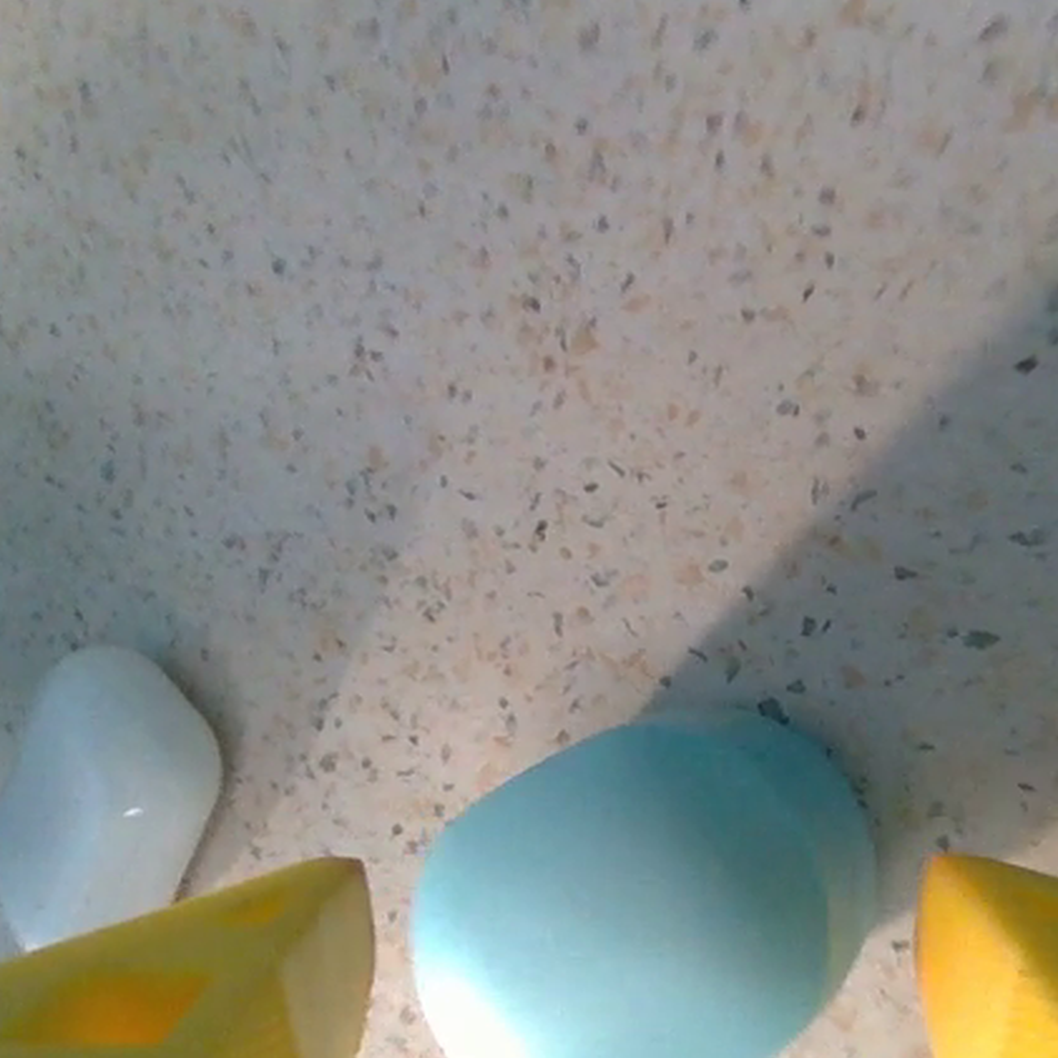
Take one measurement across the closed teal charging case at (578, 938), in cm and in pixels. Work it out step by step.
Actual size ≈ 6.0 cm
Opposite edges: (418, 997), (871, 832)
Size in the image = sqrt((871 - 418)^2 + (997 - 832)^2) = 482 px
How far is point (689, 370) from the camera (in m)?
0.136
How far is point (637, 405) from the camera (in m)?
0.140
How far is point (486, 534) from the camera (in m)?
0.153
